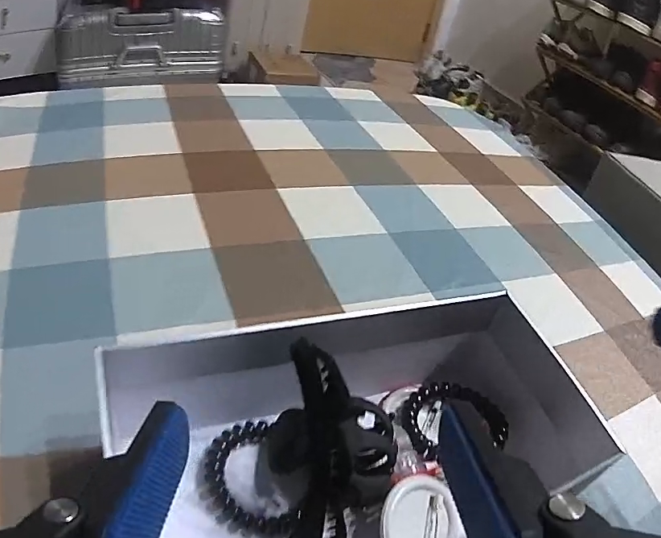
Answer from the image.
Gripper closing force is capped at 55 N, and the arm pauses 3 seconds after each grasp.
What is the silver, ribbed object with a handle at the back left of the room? A suitcase
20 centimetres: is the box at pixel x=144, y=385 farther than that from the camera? No
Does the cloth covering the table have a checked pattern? Yes, it does
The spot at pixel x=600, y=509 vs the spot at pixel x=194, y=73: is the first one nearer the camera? Yes
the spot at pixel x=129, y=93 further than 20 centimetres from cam Yes
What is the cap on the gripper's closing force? 55 N
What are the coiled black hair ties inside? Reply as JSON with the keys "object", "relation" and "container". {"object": "coiled black hair ties", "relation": "in", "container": "open box"}
